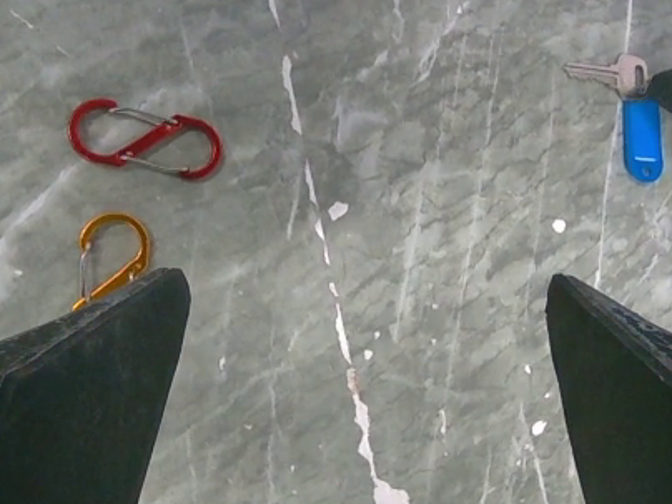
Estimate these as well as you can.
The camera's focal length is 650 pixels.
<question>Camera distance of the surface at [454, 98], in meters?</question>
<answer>0.279 meters</answer>
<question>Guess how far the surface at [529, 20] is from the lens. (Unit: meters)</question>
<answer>0.291 meters</answer>
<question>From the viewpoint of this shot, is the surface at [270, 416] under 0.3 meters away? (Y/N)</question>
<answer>Y</answer>
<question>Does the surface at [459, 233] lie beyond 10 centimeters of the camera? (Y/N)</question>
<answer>Y</answer>
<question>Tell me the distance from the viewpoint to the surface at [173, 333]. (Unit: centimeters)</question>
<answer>15.2 centimeters</answer>
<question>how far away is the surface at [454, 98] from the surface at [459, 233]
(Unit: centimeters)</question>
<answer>5.9 centimeters</answer>
